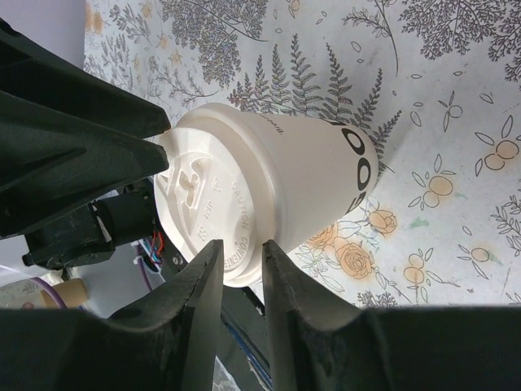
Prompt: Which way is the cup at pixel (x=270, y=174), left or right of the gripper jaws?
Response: right

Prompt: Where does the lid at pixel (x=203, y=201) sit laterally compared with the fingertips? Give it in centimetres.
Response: 1.8 centimetres left

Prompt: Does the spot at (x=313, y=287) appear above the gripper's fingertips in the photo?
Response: no

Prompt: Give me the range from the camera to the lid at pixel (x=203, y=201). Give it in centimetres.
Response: 16.8 centimetres

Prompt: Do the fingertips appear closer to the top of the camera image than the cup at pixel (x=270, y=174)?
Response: no

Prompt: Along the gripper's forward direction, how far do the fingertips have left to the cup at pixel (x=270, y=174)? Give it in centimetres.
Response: 2.0 centimetres

